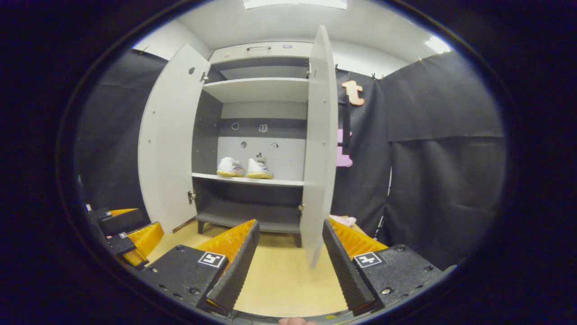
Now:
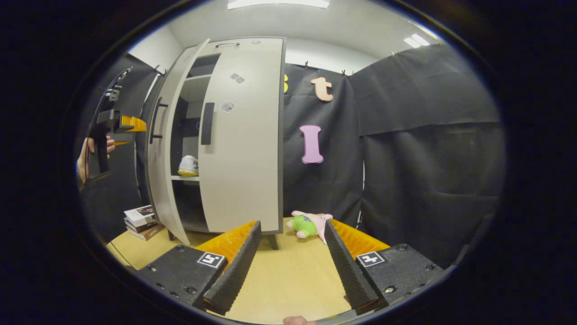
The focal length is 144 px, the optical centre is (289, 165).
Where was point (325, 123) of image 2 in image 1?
[356, 127]
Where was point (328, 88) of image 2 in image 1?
[359, 92]
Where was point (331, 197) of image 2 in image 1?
[356, 200]
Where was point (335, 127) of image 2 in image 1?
[365, 131]
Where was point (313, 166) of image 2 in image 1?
[342, 169]
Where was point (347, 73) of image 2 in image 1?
[377, 76]
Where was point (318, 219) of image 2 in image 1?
[342, 221]
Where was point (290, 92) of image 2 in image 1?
hidden
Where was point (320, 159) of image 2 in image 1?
[349, 163]
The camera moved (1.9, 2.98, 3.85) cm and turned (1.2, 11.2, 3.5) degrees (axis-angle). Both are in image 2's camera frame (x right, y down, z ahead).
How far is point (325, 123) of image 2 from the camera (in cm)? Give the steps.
Match in image 1: (356, 127)
Lens distortion: too large to triangulate
Depth ~ 97.8 cm
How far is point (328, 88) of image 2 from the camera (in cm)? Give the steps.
Match in image 1: (359, 92)
Lens distortion: too large to triangulate
Depth ~ 98.2 cm
